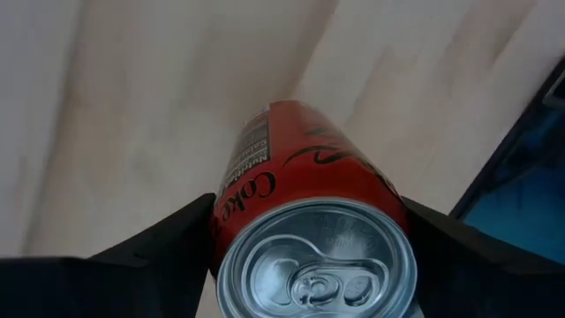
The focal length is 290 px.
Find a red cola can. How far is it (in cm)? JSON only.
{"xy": [312, 260], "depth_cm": 7.7}
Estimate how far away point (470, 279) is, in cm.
6.9
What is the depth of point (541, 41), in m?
0.231
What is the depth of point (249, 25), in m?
0.187
